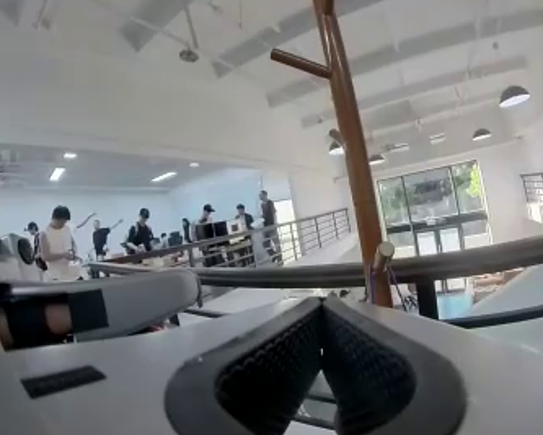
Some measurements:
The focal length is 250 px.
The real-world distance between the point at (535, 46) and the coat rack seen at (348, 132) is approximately 5.51 meters.
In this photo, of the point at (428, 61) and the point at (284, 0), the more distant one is the point at (428, 61).
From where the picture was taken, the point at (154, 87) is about 3.50 meters away.
